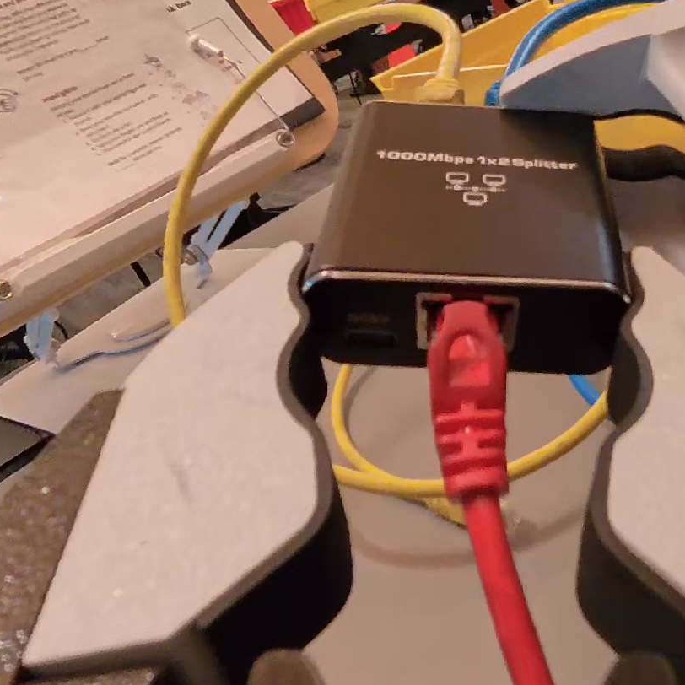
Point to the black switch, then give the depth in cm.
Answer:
(468, 200), 11.9 cm

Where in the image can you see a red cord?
[477, 445]

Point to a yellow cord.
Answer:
(440, 73)

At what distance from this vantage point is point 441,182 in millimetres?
123

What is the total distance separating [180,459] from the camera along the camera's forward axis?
0.278 feet

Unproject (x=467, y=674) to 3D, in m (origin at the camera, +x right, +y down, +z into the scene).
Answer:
(0.040, 0.100, 0.207)

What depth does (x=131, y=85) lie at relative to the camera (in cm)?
45.1

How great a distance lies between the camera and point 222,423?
3.51 inches

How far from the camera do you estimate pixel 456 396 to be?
0.339ft

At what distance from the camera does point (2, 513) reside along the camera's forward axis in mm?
82

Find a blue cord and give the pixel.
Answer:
(569,16)

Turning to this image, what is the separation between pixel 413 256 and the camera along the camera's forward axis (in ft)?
0.365

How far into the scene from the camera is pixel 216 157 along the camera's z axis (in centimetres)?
45.1
